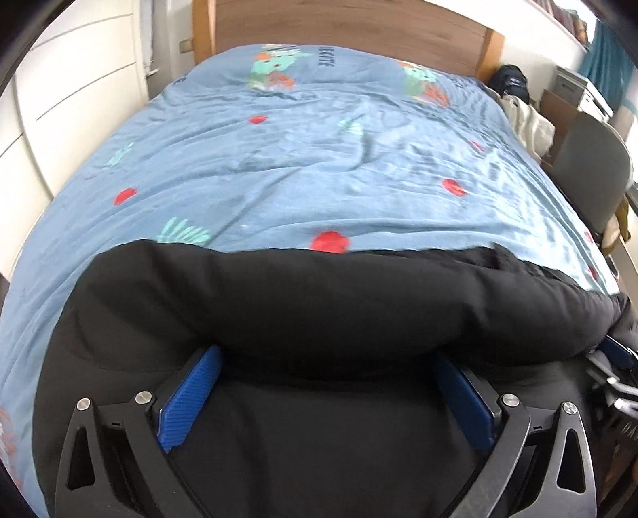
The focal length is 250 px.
Does the coat seen at (320, 304) lie beyond 8.3 inches of the camera? (Y/N)
N
Is the spot at (231, 320) located more distant from the camera compared to the spot at (303, 137)? (Y/N)
N
Tell me the distance between the bed seen at (320, 158) and the spot at (388, 192).
4.6 inches
Could you estimate how much farther the spot at (388, 192) is from the camera than the spot at (329, 232)?
2.3 inches
Can you measure the spot at (466, 231) to the coat seen at (320, 304)?
10.8 inches
is the bed seen at (320, 158) closer than 6 inches to the camera
(Y/N)
N
The spot at (466, 231) — depth?
11.2 inches
